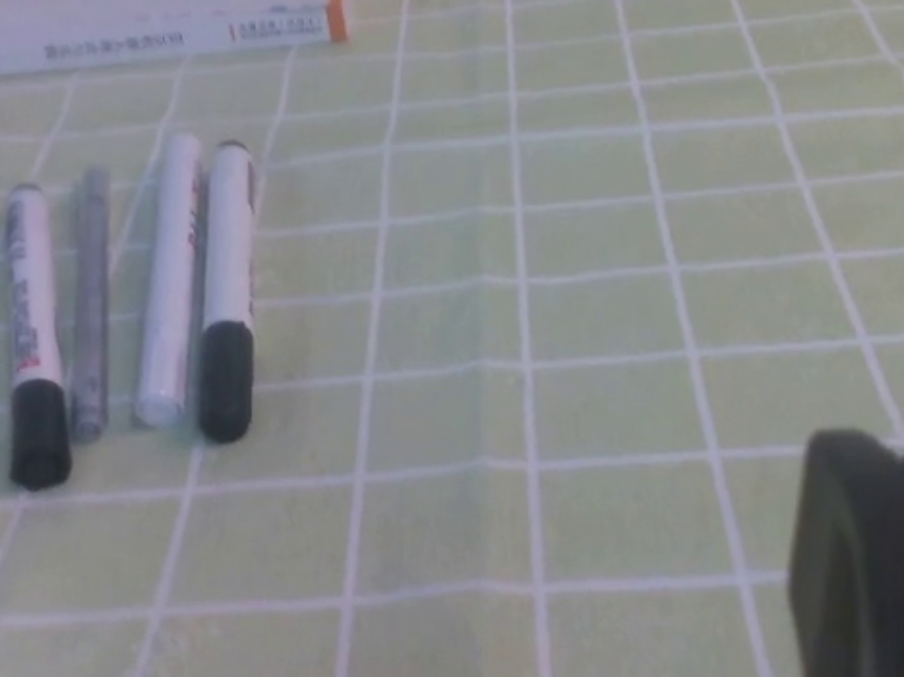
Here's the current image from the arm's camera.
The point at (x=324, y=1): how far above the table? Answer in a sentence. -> Measured up from the table, the point at (x=324, y=1) is at 0.019 metres.
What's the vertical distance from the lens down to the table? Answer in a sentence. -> The camera is 0.234 metres above the table.
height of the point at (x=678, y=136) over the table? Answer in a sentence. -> Measured up from the table, the point at (x=678, y=136) is at 0.000 metres.
